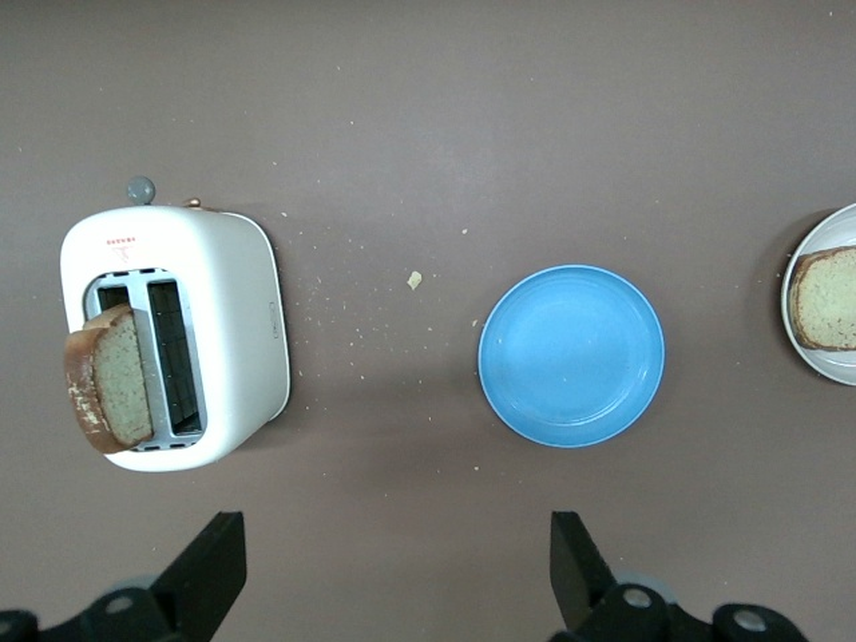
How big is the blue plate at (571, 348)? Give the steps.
Physical size ≈ 19.7 cm
Edges: (479, 356), (664, 356)
Apparent size = 664 − 479 = 185 px
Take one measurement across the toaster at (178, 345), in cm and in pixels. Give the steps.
Physical size ≈ 21.4 cm
Edges: (158, 206), (197, 465)
Apparent size = √((197 − 158)² + (465 − 206)²) = 262 px
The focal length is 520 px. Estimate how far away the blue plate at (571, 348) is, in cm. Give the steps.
Distance = focal length × physical size ÷ apparent size = 520 × 19.7 ÷ 185 = 55.4 cm
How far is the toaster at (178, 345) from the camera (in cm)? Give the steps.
Distance = focal length × physical size ÷ apparent size = 520 × 21.4 ÷ 262 = 42.5 cm
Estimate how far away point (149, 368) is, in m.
0.422
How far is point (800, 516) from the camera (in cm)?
59.2
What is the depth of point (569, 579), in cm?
12.8
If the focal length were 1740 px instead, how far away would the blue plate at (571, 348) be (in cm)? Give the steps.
Distance = focal length × physical size ÷ apparent size = 1740 × 19.7 ÷ 185 = 185.3 cm
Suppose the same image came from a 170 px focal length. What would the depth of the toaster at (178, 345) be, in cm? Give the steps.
Distance = focal length × physical size ÷ apparent size = 170 × 21.4 ÷ 262 = 13.9 cm
